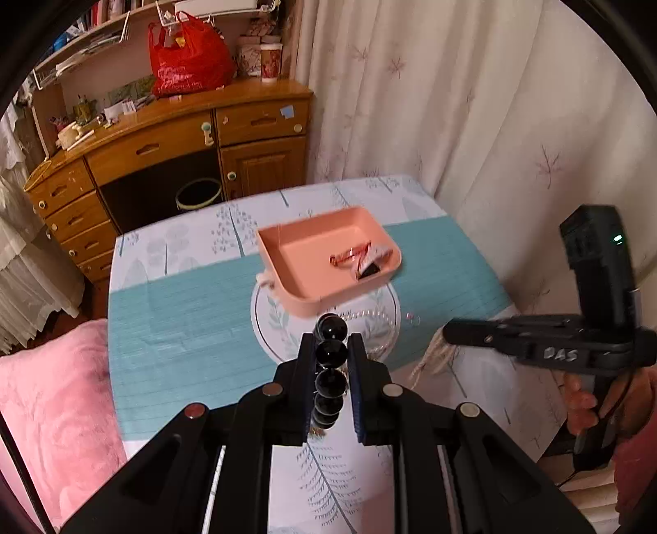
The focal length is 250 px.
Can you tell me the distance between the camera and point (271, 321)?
1.046 feet

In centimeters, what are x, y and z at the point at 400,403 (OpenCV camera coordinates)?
(2.2, 3.8, 6.7)

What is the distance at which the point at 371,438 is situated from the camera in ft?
0.206

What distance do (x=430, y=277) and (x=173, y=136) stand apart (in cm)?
85.7

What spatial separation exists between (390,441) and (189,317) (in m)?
0.315

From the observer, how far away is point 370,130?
575mm

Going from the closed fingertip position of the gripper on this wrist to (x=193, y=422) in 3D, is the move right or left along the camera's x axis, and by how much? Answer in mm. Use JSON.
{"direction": "left", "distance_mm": 38}

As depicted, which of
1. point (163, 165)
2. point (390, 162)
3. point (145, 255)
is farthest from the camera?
point (163, 165)

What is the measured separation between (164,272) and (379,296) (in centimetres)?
33.2

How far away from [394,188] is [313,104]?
1.730 ft

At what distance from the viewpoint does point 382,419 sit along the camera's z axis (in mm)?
66

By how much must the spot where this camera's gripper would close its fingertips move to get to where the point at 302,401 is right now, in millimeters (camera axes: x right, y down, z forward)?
(-8, 4, -58)

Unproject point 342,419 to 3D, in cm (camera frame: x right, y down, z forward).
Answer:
(1.8, 16.3, 26.0)

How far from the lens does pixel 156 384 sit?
0.804 feet

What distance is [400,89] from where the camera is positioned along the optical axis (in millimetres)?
469

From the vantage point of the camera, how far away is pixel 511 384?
29.7cm

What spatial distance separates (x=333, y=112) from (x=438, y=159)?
40.8 cm

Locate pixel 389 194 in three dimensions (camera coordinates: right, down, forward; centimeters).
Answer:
(13.2, -17.7, 50.1)

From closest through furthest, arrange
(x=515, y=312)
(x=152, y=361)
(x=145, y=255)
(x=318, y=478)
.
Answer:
(x=318, y=478) < (x=152, y=361) < (x=145, y=255) < (x=515, y=312)

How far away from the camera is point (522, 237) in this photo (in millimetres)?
342

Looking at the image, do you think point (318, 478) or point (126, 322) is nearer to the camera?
point (318, 478)

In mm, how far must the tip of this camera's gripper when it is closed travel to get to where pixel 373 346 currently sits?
202

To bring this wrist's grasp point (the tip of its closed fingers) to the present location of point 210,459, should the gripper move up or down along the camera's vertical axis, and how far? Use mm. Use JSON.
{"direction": "down", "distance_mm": 17}

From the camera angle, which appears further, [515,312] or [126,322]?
[515,312]

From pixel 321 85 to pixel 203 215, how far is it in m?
0.646

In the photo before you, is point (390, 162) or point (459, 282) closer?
point (459, 282)

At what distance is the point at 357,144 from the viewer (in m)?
0.620
